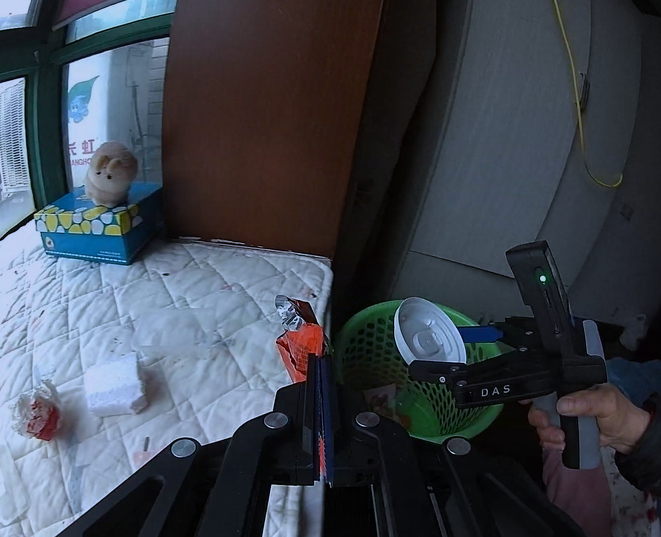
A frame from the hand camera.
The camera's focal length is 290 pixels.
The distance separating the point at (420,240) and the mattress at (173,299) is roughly 23.0 inches.
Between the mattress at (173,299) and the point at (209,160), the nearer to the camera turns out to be the mattress at (173,299).
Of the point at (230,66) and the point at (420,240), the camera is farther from the point at (420,240).
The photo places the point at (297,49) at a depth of 12.4 inches.
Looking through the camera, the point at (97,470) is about 5.7 inches away.
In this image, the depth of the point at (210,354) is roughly 11.2 inches.
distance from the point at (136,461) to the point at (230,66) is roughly 18.7 inches
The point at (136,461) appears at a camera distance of 6.6 inches.
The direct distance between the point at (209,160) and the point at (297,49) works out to 8.4 inches.
